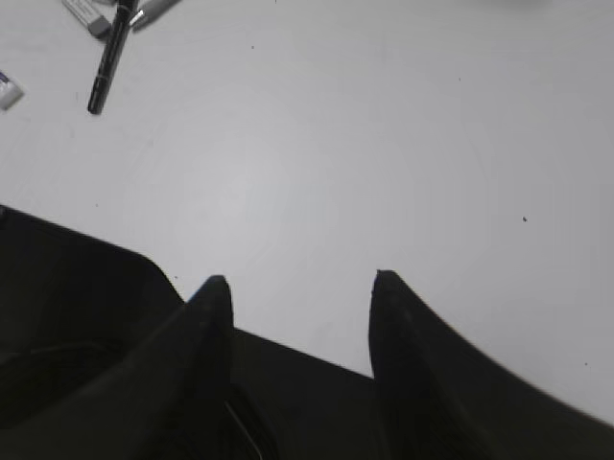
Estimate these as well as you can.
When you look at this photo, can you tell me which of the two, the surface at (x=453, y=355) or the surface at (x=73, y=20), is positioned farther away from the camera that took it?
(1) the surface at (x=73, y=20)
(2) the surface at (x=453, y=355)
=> 1
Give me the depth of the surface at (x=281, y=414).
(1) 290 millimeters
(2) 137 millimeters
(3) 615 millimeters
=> 1
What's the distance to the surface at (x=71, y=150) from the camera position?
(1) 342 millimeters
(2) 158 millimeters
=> 1
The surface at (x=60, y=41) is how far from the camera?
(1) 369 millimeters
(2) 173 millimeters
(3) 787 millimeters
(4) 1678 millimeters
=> 1
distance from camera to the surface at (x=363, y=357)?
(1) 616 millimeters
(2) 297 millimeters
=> 2
